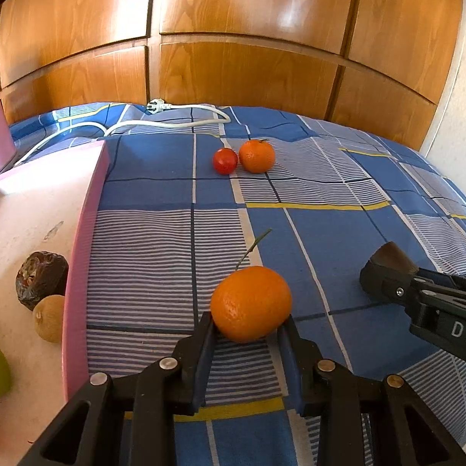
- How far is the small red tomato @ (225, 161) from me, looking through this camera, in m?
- 0.213 m
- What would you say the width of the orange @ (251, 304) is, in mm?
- 38 mm
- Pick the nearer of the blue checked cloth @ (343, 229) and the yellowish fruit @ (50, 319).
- the yellowish fruit
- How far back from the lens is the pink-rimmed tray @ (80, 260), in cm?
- 11.1 cm
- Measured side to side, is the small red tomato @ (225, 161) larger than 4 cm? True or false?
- false
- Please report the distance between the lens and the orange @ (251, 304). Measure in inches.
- 3.9 in
